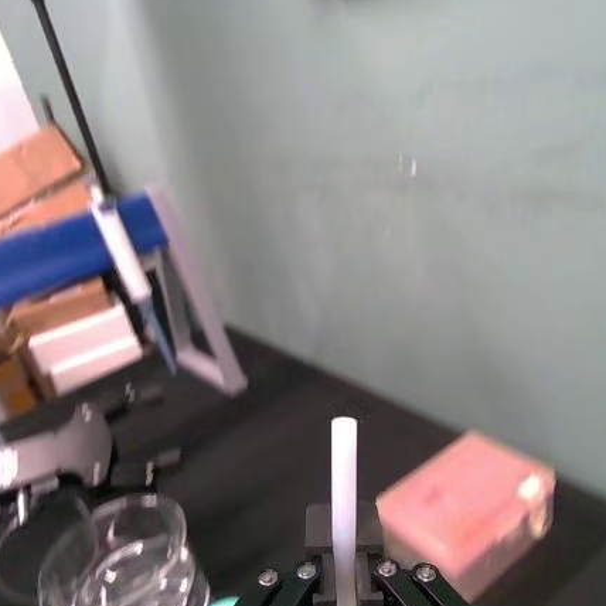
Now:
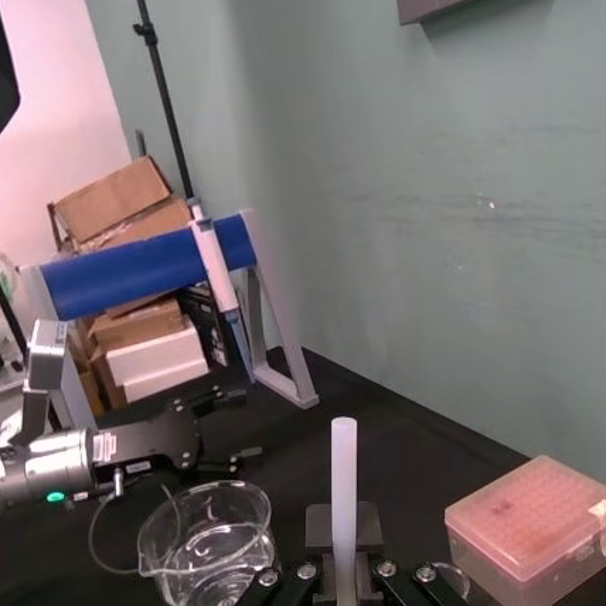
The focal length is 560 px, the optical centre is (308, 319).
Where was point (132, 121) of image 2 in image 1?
[34, 85]
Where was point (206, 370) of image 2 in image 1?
[137, 351]
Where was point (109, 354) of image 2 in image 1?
[31, 341]
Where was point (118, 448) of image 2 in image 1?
[19, 467]
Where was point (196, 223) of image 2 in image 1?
[96, 206]
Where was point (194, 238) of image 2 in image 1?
[96, 222]
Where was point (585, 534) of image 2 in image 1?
[514, 516]
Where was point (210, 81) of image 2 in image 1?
[113, 41]
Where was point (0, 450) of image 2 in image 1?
out of view
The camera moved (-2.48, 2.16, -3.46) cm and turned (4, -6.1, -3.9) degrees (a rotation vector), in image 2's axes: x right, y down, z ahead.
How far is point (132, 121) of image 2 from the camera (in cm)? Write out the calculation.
In image 1: (34, 85)
Lens distortion: small
With the camera's turn undone = (34, 85) rotated by (-4, 6.1, 3.9) degrees = (124, 124)
Parallax in x = 124 - 132 = -8 px, too small to triangulate
Depth by eye: about 232.0 cm
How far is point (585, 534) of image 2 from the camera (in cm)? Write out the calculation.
In image 1: (514, 516)
Lens distortion: small
With the camera's turn undone = (514, 516) rotated by (-4, 6.1, 3.9) degrees = (575, 588)
Parallax in y = 588 - 534 = 54 px
Pixels from centre = 588 - 319 = 269 px
Depth = (focal length * move down - pixels from centre * move ahead) / parallax = (560 * 2.16 - 269 * (-3.46)) / 54 = (1209.6 - (-930.74)) / 54 = 2140.34 / 54 = 39.6 cm
